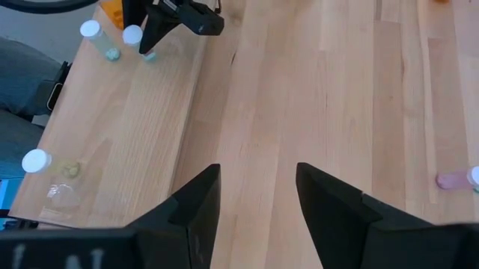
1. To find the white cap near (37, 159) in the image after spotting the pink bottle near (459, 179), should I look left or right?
left
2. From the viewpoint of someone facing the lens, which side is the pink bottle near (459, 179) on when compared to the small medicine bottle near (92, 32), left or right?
left
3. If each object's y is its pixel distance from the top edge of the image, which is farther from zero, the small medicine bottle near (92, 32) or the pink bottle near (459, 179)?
the pink bottle
